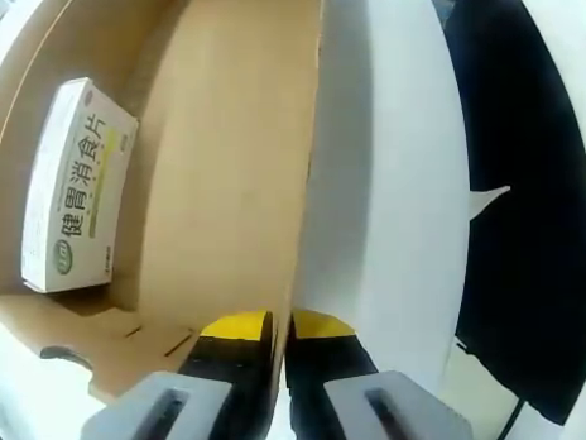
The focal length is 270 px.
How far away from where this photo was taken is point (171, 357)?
0.102 m

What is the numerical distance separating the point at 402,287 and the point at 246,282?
0.298 ft

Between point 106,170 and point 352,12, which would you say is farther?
point 352,12

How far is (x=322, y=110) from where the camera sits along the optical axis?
15.7cm

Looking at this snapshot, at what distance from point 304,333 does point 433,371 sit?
4.73 inches

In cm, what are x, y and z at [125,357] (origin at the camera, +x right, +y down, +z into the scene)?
(-6.9, 6.1, 8.7)

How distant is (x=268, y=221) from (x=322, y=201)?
0.033 m

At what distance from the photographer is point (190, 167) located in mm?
154

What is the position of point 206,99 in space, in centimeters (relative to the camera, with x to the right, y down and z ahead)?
(-5.7, -7.9, 15.7)

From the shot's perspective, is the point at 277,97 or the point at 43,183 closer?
the point at 43,183

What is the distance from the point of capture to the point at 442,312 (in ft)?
0.469

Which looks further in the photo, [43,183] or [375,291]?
[375,291]

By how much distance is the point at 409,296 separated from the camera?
0.145m

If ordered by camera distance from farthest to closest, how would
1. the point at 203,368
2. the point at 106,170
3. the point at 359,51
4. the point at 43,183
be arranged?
the point at 359,51 → the point at 106,170 → the point at 43,183 → the point at 203,368

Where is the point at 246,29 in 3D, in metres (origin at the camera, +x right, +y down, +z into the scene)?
(-0.032, -0.142, 0.161)

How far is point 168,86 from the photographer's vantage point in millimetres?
159

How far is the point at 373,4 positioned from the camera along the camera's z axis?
6.40 inches

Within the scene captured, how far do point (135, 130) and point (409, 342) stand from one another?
228mm

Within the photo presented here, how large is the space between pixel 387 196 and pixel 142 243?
154 millimetres

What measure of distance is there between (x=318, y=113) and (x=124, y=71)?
152 millimetres

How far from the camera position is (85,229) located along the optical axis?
11.9cm

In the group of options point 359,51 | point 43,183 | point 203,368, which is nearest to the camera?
point 203,368

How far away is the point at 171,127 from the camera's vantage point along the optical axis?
157 mm
